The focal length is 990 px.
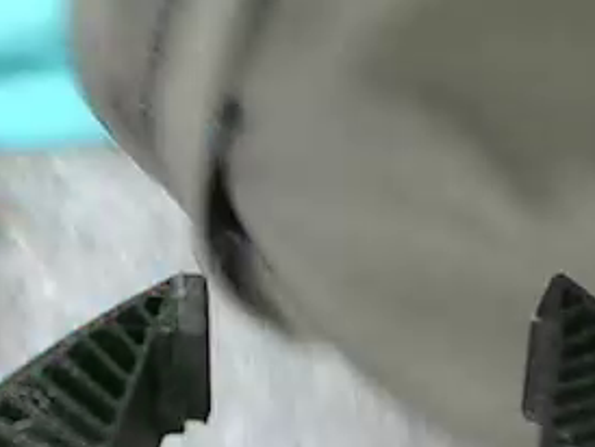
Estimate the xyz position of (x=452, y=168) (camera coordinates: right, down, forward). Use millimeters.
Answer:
(30, -11, 192)

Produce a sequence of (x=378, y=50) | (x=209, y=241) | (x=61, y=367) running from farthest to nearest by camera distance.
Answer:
(x=209, y=241) → (x=378, y=50) → (x=61, y=367)

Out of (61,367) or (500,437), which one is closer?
(61,367)

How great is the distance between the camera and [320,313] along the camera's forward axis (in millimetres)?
217

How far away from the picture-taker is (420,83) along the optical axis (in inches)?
7.32

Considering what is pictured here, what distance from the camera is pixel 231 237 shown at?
213mm

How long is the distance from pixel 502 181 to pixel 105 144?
8.3 centimetres

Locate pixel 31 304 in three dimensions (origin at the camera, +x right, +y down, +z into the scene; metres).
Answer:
(-0.060, 0.018, 0.224)

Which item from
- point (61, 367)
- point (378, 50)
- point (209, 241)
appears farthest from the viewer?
point (209, 241)

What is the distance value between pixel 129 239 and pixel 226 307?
2.7 cm

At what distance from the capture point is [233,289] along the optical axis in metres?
0.219

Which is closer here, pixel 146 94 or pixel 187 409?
pixel 187 409

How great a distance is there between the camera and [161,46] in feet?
0.632

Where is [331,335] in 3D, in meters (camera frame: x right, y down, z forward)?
(0.007, 0.024, 0.221)

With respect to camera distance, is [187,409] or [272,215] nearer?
[187,409]

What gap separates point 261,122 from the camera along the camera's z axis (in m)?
0.197

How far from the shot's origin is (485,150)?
0.628ft

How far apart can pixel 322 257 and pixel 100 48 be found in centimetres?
6.2

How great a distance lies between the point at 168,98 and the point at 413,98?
4.9 cm

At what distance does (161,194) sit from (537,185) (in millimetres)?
79

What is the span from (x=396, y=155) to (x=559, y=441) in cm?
10.1

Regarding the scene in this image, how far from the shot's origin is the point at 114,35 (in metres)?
0.192

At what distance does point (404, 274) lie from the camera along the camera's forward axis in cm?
20.7
